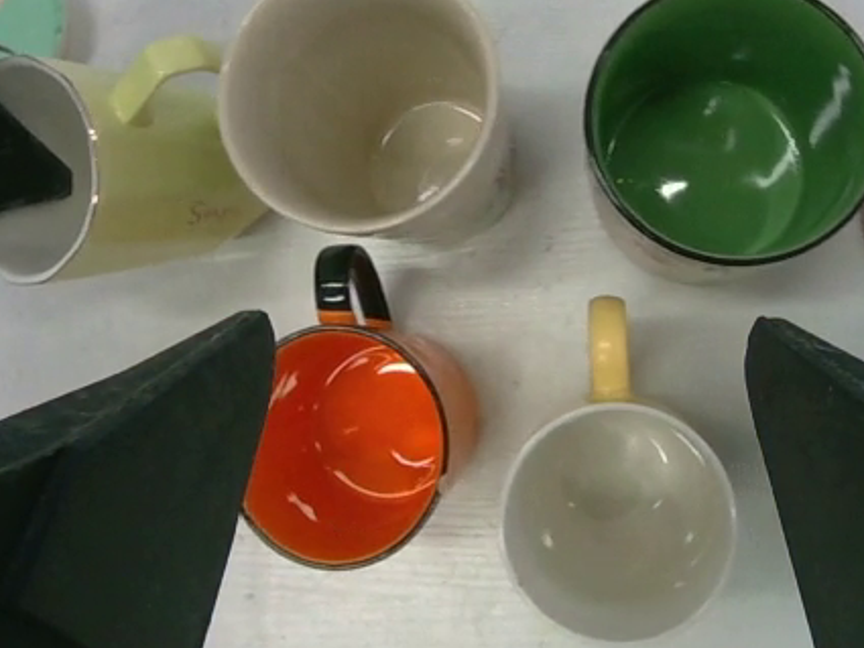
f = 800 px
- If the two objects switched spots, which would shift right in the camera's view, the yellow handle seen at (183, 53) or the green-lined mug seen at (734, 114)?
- the yellow handle
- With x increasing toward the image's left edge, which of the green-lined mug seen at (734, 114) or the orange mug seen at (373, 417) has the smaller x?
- the green-lined mug
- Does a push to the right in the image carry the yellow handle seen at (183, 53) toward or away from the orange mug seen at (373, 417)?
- toward
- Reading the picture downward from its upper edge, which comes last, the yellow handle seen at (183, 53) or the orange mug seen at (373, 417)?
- the orange mug
